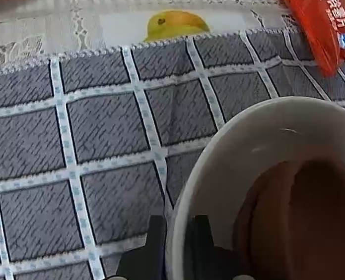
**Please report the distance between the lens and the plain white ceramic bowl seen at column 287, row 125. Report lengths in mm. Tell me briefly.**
Approximately 118 millimetres.

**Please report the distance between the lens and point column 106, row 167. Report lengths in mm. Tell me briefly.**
Approximately 145 millimetres.

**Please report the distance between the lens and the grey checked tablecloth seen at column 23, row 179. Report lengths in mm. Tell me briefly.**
Approximately 134 millimetres.

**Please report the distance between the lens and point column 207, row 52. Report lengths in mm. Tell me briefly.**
Approximately 180 millimetres.

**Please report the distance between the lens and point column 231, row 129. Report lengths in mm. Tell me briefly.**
Approximately 99 millimetres.

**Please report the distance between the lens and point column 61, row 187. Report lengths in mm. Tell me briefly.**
Approximately 137 millimetres.

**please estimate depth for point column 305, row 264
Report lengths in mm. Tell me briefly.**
I'd say 109 millimetres.

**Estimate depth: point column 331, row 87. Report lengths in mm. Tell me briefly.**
The depth is 196 millimetres.

